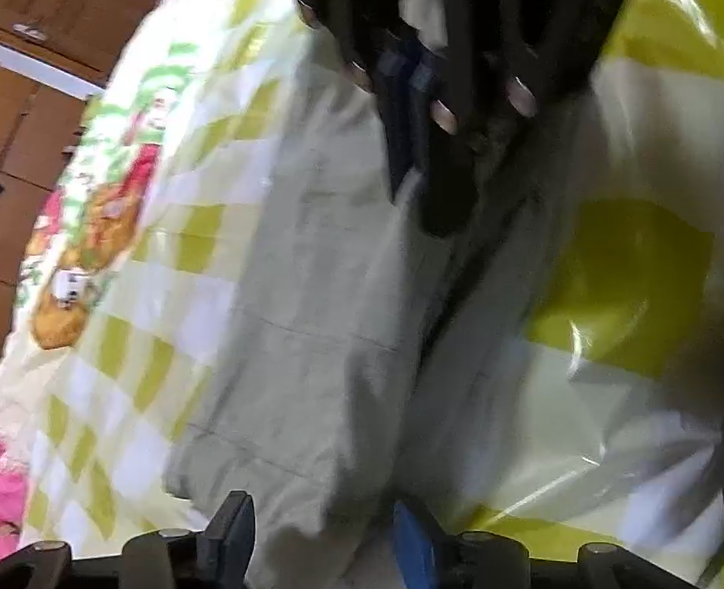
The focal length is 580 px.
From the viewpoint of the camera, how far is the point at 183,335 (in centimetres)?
38.2

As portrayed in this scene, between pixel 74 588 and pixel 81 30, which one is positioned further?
pixel 81 30

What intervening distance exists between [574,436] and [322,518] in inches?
3.09

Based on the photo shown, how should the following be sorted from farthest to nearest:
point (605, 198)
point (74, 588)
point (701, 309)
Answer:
point (605, 198), point (701, 309), point (74, 588)

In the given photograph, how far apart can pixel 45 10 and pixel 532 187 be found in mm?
3090

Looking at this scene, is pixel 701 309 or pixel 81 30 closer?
pixel 701 309

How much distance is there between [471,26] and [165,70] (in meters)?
0.70

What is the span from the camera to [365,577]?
0.19 metres

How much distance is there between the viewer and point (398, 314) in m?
0.18

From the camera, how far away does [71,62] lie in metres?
2.50

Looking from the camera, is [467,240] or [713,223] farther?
[467,240]

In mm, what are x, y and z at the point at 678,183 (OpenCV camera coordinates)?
(97, -37, 157)

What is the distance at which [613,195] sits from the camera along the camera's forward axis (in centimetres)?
17.0

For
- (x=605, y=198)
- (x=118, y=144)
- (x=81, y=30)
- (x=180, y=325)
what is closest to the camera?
(x=605, y=198)

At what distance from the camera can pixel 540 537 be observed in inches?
5.95

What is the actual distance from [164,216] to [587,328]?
0.39 meters

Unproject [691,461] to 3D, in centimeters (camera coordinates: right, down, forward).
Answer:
(9.1, 4.2, 13.5)

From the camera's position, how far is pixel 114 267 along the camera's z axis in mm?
661

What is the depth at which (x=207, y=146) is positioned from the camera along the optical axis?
51.6 cm

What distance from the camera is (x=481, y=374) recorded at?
0.606 ft

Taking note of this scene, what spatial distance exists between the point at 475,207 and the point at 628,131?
0.06 meters

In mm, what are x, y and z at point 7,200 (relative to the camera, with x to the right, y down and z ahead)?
(-1363, -409, 1923)

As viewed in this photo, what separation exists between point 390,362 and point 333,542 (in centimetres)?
5.9
